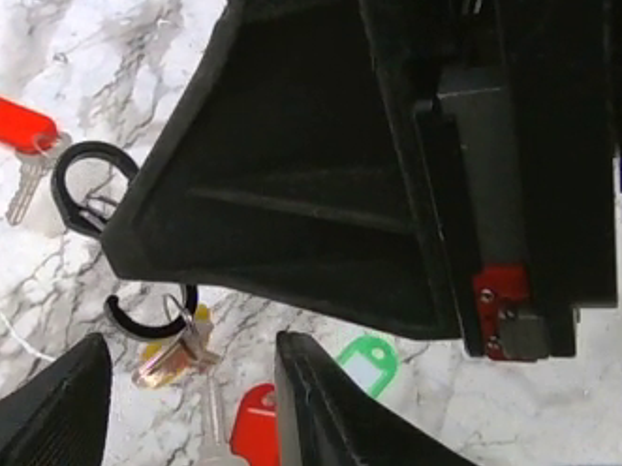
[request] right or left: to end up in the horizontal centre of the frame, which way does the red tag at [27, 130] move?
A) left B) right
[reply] B
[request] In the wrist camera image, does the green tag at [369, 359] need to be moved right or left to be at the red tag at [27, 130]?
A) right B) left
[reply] B
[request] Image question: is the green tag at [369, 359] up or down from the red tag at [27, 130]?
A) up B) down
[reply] B
